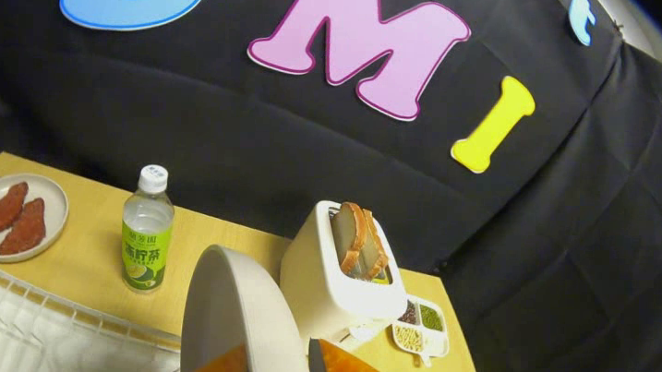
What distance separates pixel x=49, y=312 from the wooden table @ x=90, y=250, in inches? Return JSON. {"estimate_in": 5.2}
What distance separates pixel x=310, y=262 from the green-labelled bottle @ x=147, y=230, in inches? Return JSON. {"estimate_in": 7.8}
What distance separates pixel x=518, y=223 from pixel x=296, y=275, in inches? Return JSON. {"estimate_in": 30.4}
